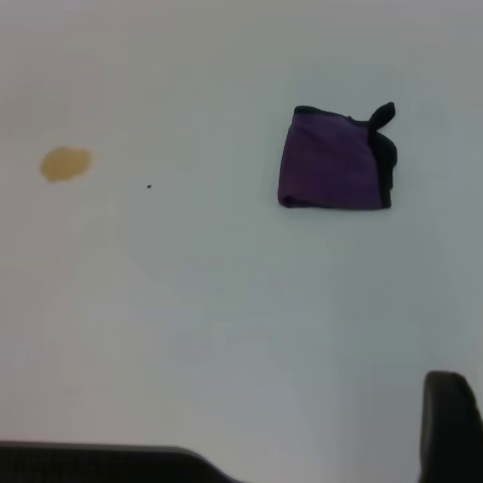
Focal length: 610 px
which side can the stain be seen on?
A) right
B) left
B
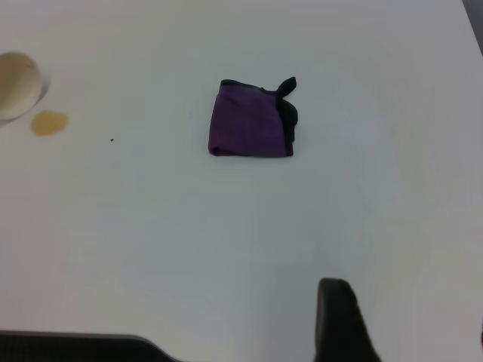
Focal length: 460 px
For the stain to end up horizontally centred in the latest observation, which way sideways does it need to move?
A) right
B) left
A
